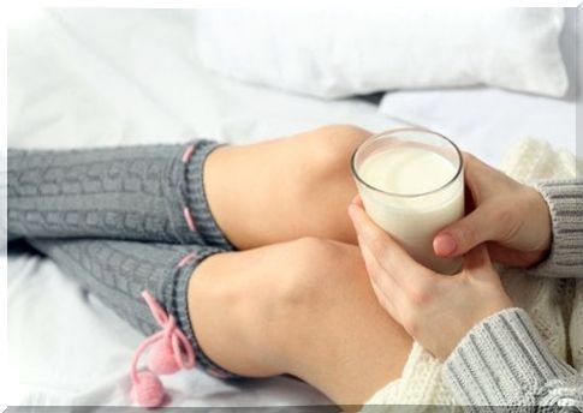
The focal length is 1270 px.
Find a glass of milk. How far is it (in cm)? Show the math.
Position in the image: (412, 189)
Opposite edges: (388, 131), (446, 273)
Apparent span = sqrt((446 - 388)^2 + (273 - 131)^2) = 153 px
Real span ≈ 12.5 cm
Depth = focal length * real span / apparent span = 1270 * 12.5 / 153 = 103.8 cm
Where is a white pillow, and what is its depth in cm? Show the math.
Position in the image: (386, 47)
Opposite edges: (198, 43), (559, 51)
Apparent span = sqrt((559 - 198)^2 + (51 - 43)^2) = 361 px
Real span ≈ 40.3 cm
Depth = focal length * real span / apparent span = 1270 * 40.3 / 361 = 141.8 cm
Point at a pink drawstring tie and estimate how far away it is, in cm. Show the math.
Position in the image: (159, 357)
Opposite edges: (148, 406), (170, 316)
Apparent span = sqrt((170 - 148)^2 + (406 - 316)^2) = 93 px
Real span ≈ 8.7 cm
Depth = focal length * real span / apparent span = 1270 * 8.7 / 93 = 118.8 cm
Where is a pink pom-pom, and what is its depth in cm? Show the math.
Position in the image: (162, 358)
Opposite edges: (159, 341), (166, 373)
Apparent span = sqrt((166 - 159)^2 + (373 - 341)^2) = 33 px
Real span ≈ 3.1 cm
Depth = focal length * real span / apparent span = 1270 * 3.1 / 33 = 119.3 cm
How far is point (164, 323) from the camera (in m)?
1.195
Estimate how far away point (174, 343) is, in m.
1.186
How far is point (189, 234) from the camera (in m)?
1.253
